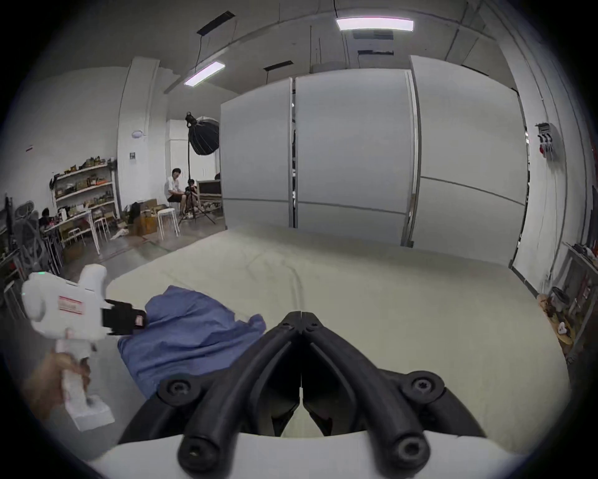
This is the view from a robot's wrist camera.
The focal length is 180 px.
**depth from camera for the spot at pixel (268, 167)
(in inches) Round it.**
63

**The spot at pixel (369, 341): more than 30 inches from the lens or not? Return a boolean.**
false

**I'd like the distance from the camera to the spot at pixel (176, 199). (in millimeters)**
3498

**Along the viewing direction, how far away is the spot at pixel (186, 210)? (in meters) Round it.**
3.71

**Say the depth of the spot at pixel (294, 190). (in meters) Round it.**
1.57

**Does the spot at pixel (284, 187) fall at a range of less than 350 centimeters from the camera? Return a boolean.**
true

